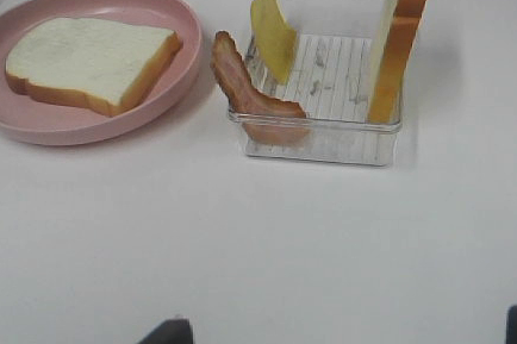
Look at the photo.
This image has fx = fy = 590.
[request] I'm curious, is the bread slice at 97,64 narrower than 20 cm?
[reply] yep
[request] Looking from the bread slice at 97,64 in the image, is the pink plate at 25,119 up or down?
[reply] down
